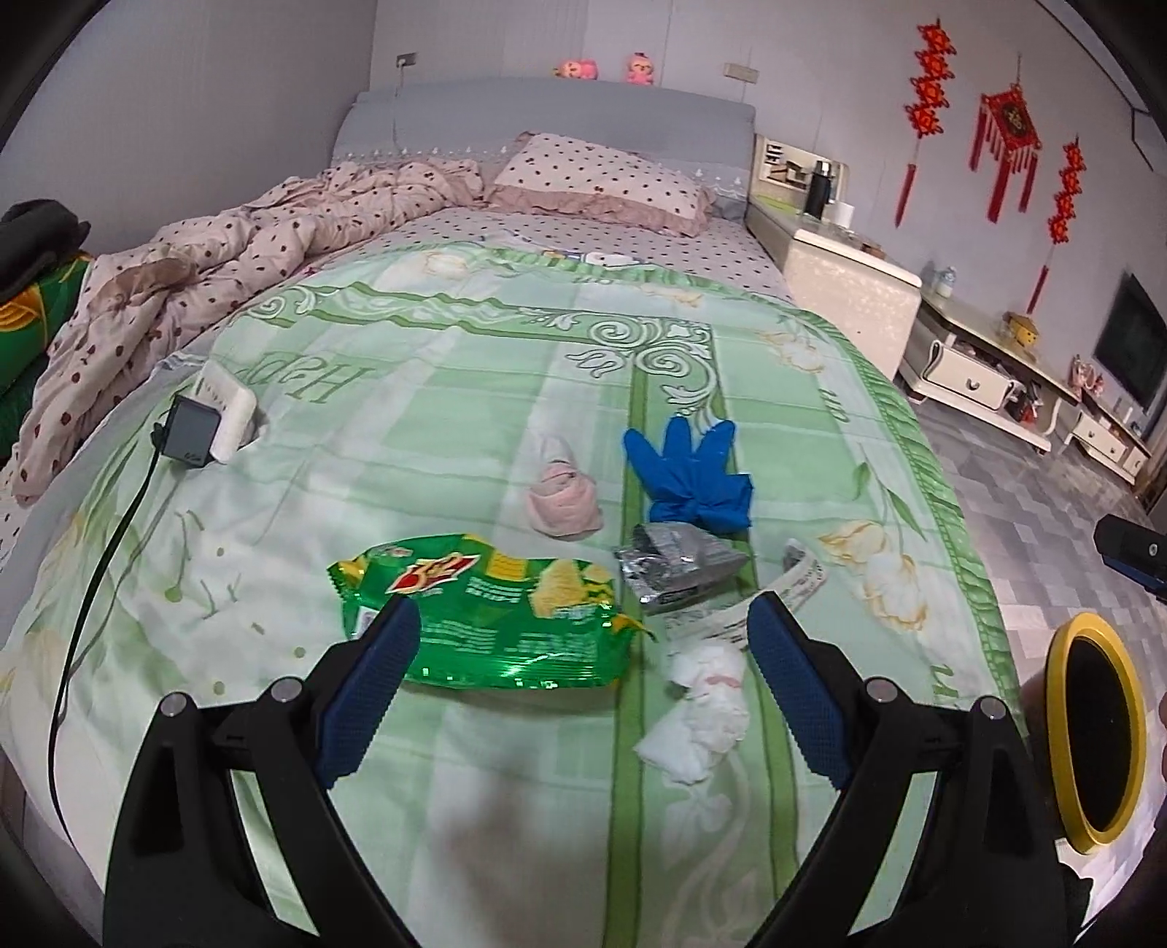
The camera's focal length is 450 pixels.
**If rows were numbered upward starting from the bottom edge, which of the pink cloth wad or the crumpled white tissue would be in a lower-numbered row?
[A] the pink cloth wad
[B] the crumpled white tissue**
B

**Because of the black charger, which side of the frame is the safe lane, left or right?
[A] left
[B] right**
B

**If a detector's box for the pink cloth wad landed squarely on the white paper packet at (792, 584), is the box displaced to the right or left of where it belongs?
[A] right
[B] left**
A

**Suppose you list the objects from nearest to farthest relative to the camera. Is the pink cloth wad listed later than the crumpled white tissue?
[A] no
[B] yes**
B

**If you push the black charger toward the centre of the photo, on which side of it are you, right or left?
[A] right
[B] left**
B

